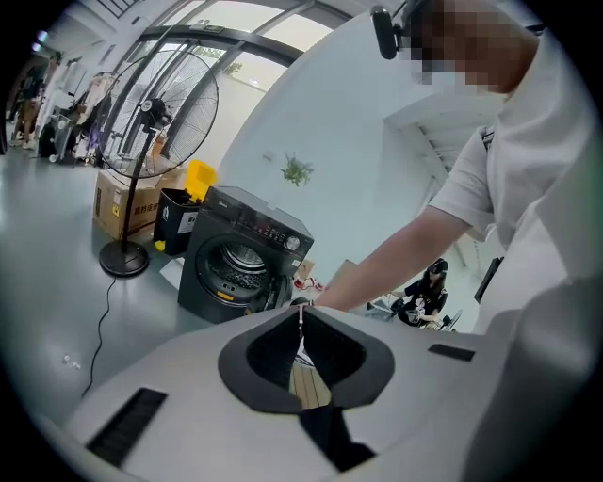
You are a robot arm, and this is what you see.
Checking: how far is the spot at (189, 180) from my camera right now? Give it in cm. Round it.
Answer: 110 centimetres from the camera.
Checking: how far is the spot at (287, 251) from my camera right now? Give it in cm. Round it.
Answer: 70 centimetres from the camera.
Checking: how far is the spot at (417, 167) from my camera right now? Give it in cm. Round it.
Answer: 140 centimetres from the camera.
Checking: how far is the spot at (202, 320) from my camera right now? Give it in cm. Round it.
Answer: 76 centimetres from the camera.
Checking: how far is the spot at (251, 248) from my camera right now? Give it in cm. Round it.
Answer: 67 centimetres from the camera.
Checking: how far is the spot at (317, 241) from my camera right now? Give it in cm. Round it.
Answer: 149 centimetres from the camera.
